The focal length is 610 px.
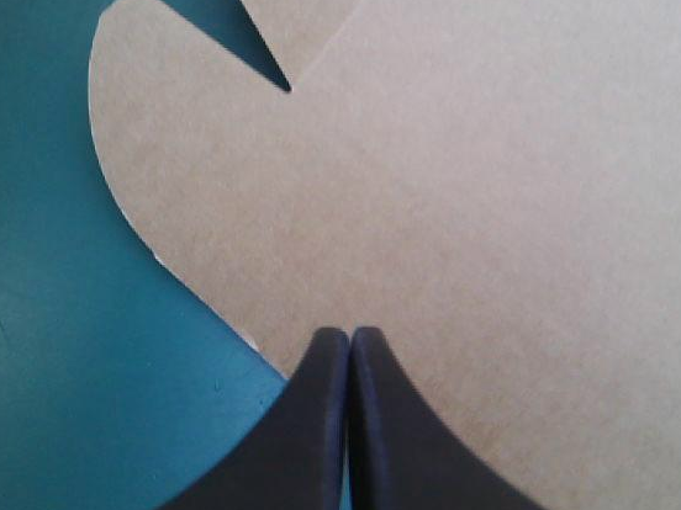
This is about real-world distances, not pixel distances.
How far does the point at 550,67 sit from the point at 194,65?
173 mm

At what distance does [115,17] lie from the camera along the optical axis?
0.31 metres

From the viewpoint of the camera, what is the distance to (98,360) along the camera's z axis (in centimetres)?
27.1

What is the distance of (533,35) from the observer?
0.29m

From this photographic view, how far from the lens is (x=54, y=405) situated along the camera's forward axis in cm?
26.8

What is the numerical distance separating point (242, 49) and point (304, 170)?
0.236 feet

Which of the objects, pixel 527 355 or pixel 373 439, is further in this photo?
pixel 527 355

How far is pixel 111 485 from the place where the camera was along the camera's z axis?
0.26m

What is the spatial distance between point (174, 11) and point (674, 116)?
9.65 inches

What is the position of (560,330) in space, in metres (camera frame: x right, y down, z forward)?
(0.092, 0.032, 0.259)

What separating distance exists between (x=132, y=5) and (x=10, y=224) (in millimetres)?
125

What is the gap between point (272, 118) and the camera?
0.29 m

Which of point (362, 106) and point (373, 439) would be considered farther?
point (362, 106)

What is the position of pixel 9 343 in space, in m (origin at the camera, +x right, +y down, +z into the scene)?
(-0.146, 0.038, 0.275)

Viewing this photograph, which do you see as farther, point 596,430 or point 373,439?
point 596,430

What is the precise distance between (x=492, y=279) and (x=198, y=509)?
217 mm

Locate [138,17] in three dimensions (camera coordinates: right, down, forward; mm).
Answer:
(-103, -122, 306)

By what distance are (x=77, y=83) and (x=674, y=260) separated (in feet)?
0.95

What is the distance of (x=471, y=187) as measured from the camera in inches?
10.87

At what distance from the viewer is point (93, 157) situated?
292mm

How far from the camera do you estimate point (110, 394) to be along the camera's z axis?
0.877 ft
